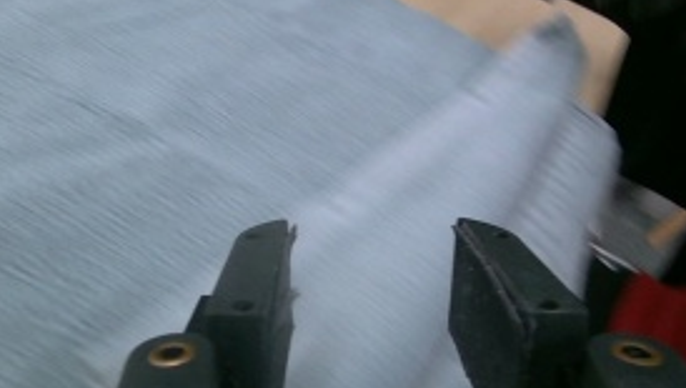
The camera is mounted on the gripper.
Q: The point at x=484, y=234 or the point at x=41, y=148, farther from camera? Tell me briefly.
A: the point at x=41, y=148
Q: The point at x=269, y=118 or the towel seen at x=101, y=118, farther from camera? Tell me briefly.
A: the point at x=269, y=118
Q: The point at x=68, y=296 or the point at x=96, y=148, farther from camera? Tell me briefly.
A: the point at x=96, y=148
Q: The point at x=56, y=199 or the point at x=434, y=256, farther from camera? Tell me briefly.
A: the point at x=434, y=256
